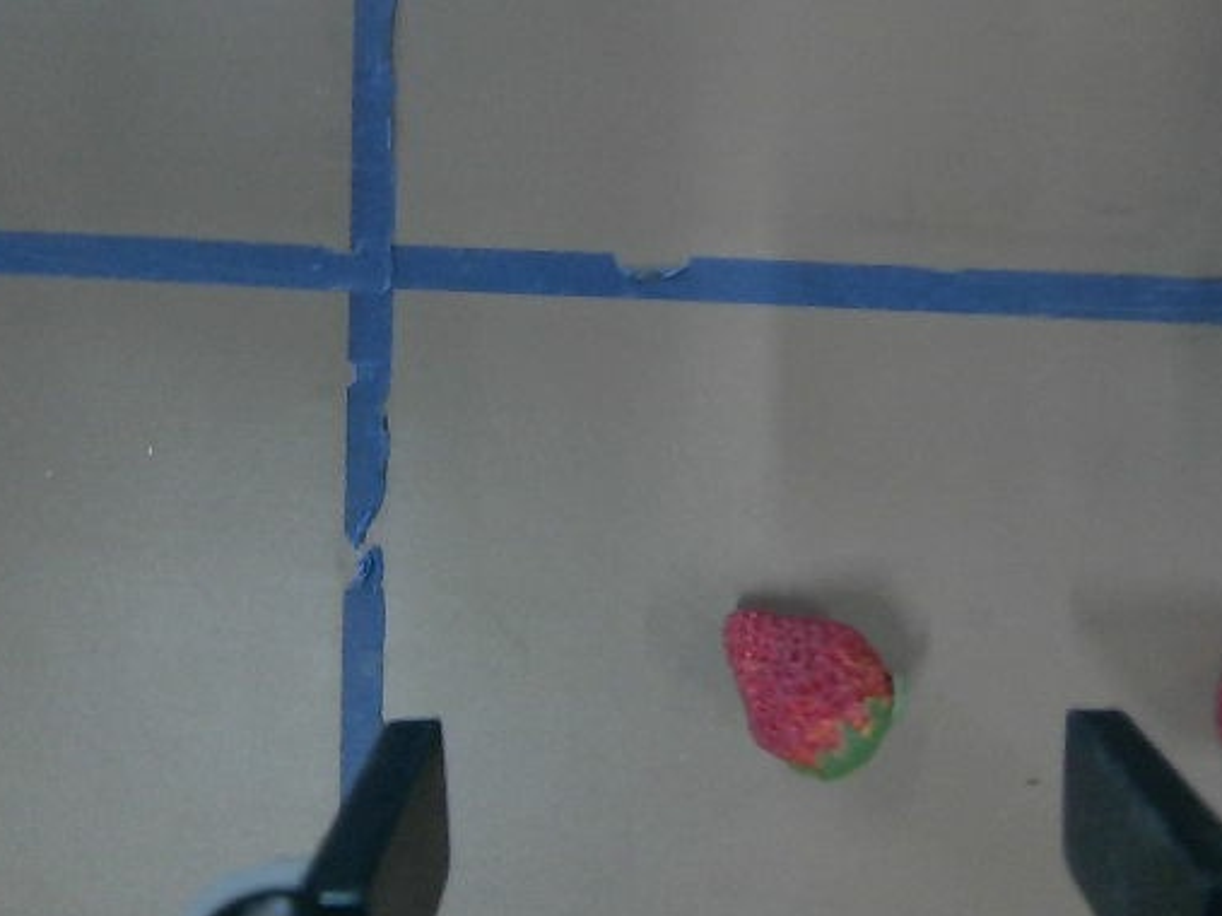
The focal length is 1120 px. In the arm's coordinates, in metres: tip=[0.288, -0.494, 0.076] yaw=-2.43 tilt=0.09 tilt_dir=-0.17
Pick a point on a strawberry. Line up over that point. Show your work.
Strawberry: pixel (813, 683)
Spot straight below the gripper: (747, 602)
Gap right in the picture ≈ 0.013 m
Gap up in the picture ≈ -0.011 m
Picture right, in the arm's axes = (cos(yaw), sin(yaw)) = (cos(-2.43), sin(-2.43)) = (-0.757, -0.653)
Picture up, in the arm's axes = (-sin(yaw), cos(yaw)) = (0.653, -0.757)
Move = gap right × picture right + gap up × picture up = 0.013 × (-0.757, -0.653) + (-0.011) × (0.653, -0.757) = (-0.017, 0.000) m
New position = tip + move = (0.288, -0.494) + (-0.017, 0.000) = (0.271, -0.494) m
Length of the move = √((-0.017)² + 0.000²) = 0.017 m
Lined up before moving (within 0.02 m)? 0.017 < 0.02, so yes
